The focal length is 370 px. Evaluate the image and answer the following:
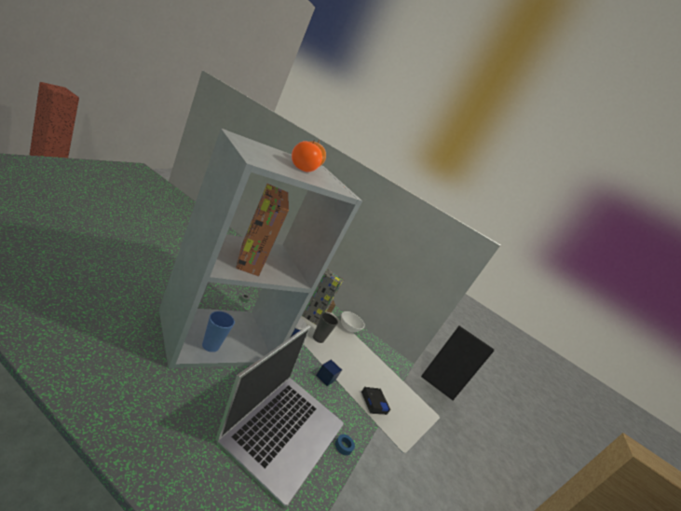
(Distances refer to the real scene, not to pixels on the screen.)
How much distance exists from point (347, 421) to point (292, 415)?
0.643 feet

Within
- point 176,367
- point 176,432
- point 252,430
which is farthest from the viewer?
point 176,367

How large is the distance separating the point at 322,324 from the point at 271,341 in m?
0.230

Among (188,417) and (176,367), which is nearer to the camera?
(188,417)

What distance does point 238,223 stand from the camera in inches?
84.65

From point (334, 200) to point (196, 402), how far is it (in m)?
0.653

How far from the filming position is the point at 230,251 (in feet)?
3.416

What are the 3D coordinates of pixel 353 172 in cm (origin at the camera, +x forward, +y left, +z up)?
(180.1, -6.2, 40.2)

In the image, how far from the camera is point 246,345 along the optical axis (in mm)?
1184

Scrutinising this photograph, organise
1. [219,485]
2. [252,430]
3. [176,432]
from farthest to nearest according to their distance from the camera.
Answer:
[252,430]
[176,432]
[219,485]

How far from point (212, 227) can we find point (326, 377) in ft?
2.080

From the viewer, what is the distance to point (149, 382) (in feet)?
3.031

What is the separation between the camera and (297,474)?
889 millimetres

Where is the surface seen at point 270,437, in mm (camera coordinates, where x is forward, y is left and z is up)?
(940, 180, -468)

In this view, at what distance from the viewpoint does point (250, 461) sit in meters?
0.860

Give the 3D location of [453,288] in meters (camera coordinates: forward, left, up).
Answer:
(1.691, -0.512, -0.151)

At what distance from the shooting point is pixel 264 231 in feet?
3.076

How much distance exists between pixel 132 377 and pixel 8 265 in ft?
1.705

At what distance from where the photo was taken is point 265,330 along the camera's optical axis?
4.094ft

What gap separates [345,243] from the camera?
1881 millimetres

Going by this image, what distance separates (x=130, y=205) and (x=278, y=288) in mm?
1027

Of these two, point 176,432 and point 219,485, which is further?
point 176,432
